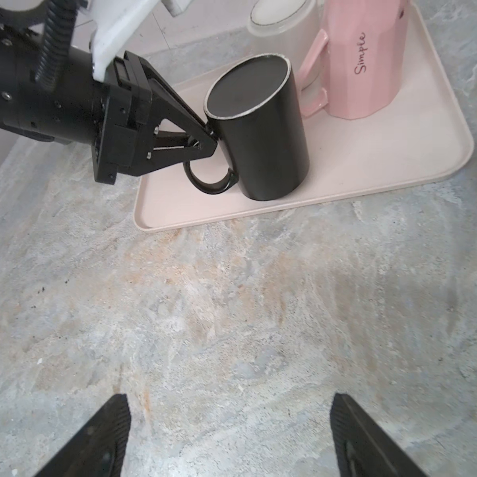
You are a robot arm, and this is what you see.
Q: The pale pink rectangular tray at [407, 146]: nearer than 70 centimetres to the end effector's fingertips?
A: Yes
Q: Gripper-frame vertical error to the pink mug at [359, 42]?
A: 14.2 centimetres up
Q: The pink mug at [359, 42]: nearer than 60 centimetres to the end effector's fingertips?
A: Yes
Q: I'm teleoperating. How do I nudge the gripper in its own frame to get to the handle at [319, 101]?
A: 10.6 centimetres right, 9.6 centimetres up and 30.5 centimetres forward
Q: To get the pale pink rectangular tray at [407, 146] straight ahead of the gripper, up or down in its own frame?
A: Up
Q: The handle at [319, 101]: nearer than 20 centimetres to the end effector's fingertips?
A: No
